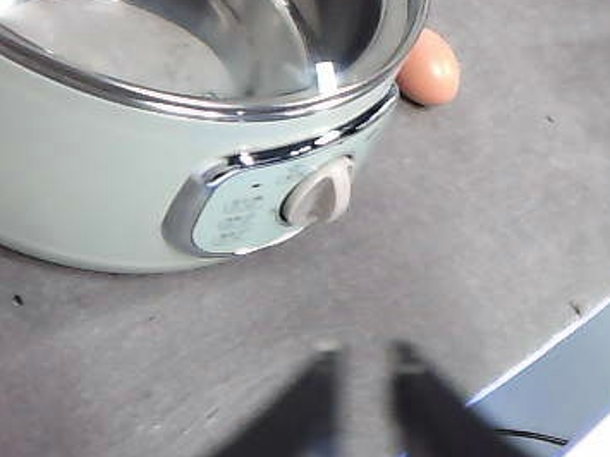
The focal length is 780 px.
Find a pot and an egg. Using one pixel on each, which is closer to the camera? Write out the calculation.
Pot: pixel (121, 52), depth: about 42.8 cm
Egg: pixel (430, 69), depth: about 51.6 cm
Comparison: 42.8 < 51.6
Closer to the camera: pot
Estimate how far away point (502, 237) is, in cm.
49.6
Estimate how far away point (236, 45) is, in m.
0.450
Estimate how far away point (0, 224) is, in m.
0.313
